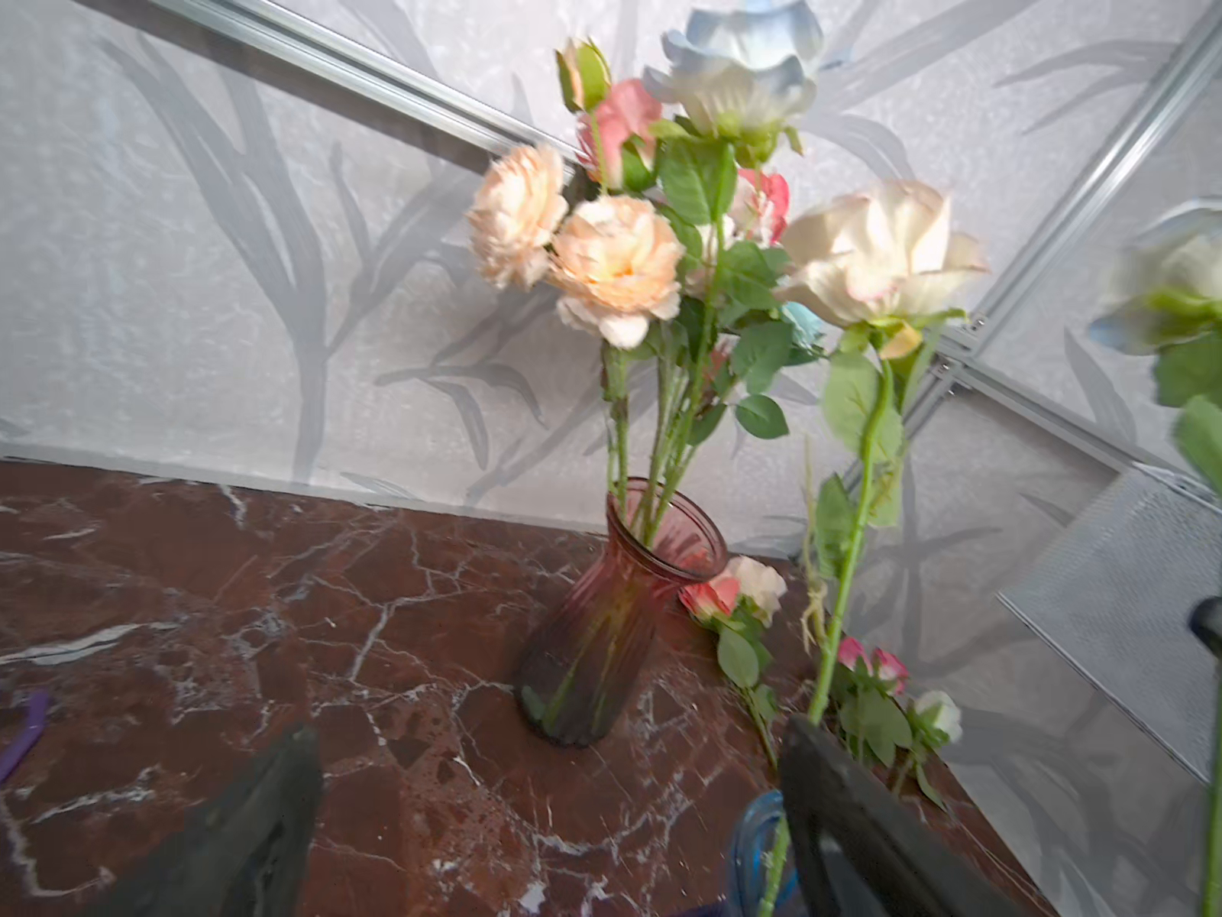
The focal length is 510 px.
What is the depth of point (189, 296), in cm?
47.1
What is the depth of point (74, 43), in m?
0.362
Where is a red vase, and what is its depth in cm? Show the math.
Pixel: (588, 644)
Endpoints: (532, 723), (688, 500)
Span in pixels = sqrt((688 - 532)**2 + (723 - 500)**2) = 272 px
True span ~ 22.4 cm
Depth = focal length * true span / span in pixels = 510 * 22.4 / 272 = 42.0 cm
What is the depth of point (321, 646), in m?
0.441
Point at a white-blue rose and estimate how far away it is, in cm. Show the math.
Pixel: (746, 55)
Endpoints: (643, 78), (817, 64)
Span in pixels = sqrt((817 - 643)**2 + (78 - 64)**2) = 175 px
True span ~ 8.6 cm
Depth = focal length * true span / span in pixels = 510 * 8.6 / 175 = 25.1 cm
